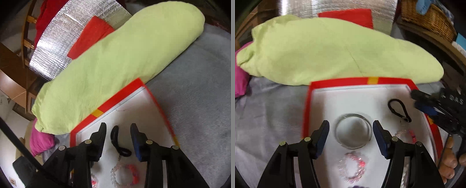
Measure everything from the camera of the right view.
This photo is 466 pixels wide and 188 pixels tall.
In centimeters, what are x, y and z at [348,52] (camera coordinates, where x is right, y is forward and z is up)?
(-0.4, 17.8, 10.5)

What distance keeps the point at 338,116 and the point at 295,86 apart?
0.154m

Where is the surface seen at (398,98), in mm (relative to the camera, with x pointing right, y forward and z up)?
(118, 194, 2)

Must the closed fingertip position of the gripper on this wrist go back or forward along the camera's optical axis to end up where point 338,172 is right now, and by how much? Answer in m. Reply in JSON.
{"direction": "back", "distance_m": 0.028}

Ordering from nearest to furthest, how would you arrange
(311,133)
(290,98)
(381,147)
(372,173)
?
(381,147)
(372,173)
(311,133)
(290,98)

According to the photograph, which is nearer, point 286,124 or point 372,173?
point 372,173

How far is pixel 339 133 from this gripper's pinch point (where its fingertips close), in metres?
0.031

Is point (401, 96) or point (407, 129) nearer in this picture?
point (407, 129)

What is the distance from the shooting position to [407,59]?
19.5 cm

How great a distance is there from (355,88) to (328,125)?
0.113 meters

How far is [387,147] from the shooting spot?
2.66 inches

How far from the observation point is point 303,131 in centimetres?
11.4

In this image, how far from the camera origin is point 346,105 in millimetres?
174

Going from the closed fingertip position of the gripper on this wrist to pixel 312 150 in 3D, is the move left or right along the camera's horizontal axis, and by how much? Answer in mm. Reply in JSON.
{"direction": "left", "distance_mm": 34}

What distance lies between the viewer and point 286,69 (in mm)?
165

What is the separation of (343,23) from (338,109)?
21.3cm

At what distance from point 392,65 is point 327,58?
0.526 ft

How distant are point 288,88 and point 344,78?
16.3 cm

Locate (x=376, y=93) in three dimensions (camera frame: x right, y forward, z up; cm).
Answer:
(5.8, 19.6, 1.2)

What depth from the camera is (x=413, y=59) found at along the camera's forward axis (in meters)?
0.197

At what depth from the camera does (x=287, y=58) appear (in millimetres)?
148

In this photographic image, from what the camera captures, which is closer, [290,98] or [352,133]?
[352,133]

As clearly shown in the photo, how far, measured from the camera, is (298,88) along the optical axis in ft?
0.672

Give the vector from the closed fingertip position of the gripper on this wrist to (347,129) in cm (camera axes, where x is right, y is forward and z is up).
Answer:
(-0.5, 1.6, -1.7)

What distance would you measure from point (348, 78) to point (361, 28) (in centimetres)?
14.3

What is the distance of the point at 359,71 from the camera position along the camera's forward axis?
206mm

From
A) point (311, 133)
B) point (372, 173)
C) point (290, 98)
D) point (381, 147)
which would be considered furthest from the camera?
point (290, 98)
